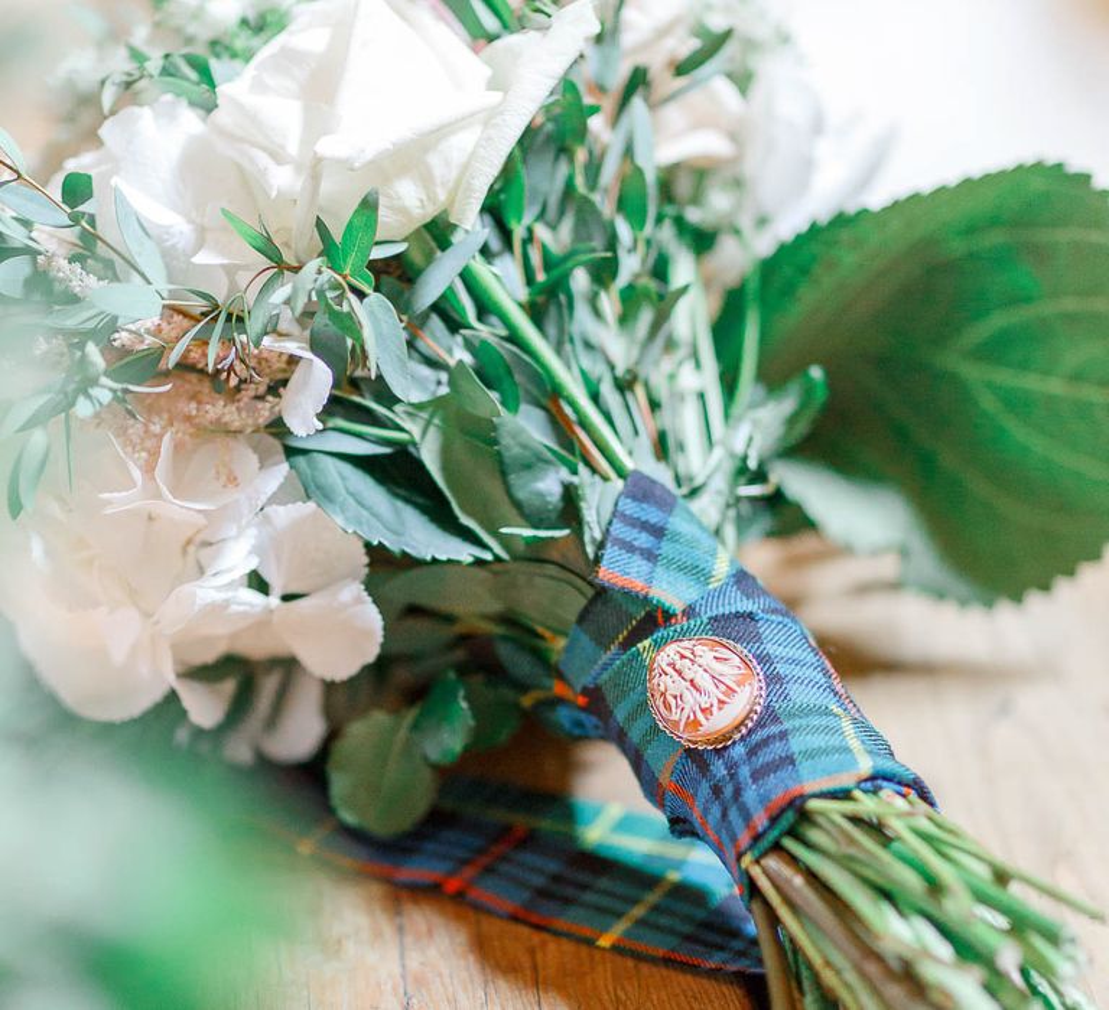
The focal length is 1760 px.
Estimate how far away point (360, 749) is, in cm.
53.4
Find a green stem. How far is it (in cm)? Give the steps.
Pixel: (546, 359)
Edge pixels: (471, 261), (630, 472)
Apparent size = sqrt((630 - 471)^2 + (472 - 261)^2) = 264 px
Real size: about 7.3 cm
Distance = focal length * real size / apparent size = 1760 * 7.3 / 264 = 48.7 cm
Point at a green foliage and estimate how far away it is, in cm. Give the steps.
Pixel: (386, 507)
Edge pixels: (290, 459), (485, 557)
Apparent size = sqrt((485 - 290)^2 + (557 - 459)^2) = 218 px
Real size: about 5.9 cm
Distance = focal length * real size / apparent size = 1760 * 5.9 / 218 = 47.6 cm
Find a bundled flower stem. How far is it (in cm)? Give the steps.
Pixel: (909, 914)
Edge pixels: (753, 864), (1079, 965)
Apparent size = sqrt((1079 - 753)^2 + (965 - 864)^2) = 341 px
Real size: about 8.0 cm
Distance = focal length * real size / apparent size = 1760 * 8.0 / 341 = 41.3 cm
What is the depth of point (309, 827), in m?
0.548
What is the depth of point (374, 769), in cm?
53.4
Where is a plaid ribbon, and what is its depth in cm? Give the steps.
Pixel: (548, 867)
Edge pixels: (283, 807), (751, 924)
Apparent size = sqrt((751 - 283)^2 + (924 - 807)^2) = 482 px
Real size: about 14.4 cm
Distance = focal length * real size / apparent size = 1760 * 14.4 / 482 = 52.6 cm
